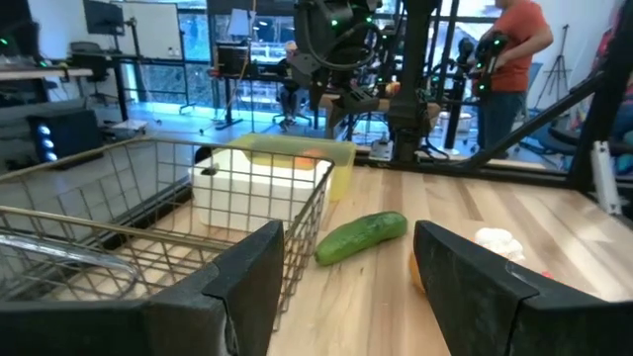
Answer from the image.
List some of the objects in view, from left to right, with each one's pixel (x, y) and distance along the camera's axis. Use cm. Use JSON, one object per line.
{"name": "black computer tower", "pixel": [55, 135], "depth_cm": 301.0}
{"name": "black office chair", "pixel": [99, 65], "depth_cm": 323.7}
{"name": "black computer monitor", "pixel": [102, 18], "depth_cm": 307.4}
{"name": "whiteboard", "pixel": [157, 24], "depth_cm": 397.9}
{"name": "black computer monitor", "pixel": [230, 58], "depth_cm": 358.1}
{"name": "white plastic bin", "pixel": [230, 191], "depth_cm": 43.0}
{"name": "yellow plastic bin", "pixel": [342, 154], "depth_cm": 70.6}
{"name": "green cucumber", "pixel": [369, 230], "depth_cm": 41.9}
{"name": "black tripod", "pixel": [558, 72], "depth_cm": 352.4}

